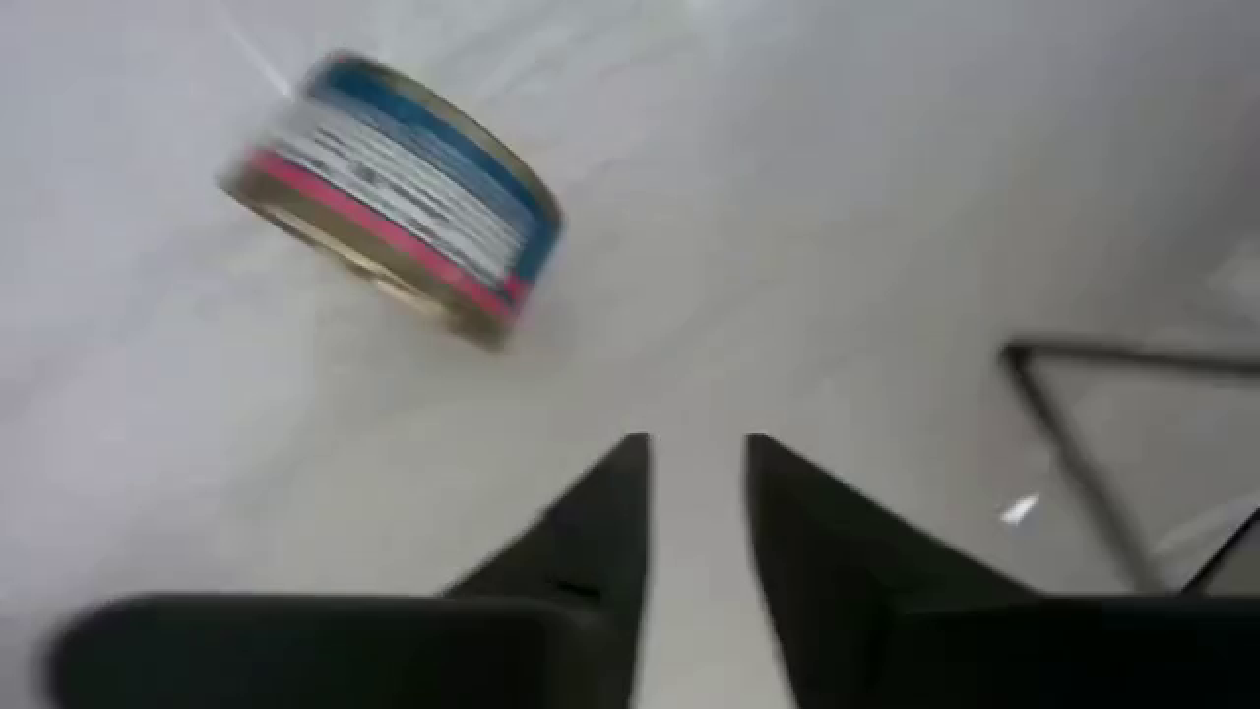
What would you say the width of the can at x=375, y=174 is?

1.8 inches

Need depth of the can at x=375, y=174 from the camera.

5.8 inches

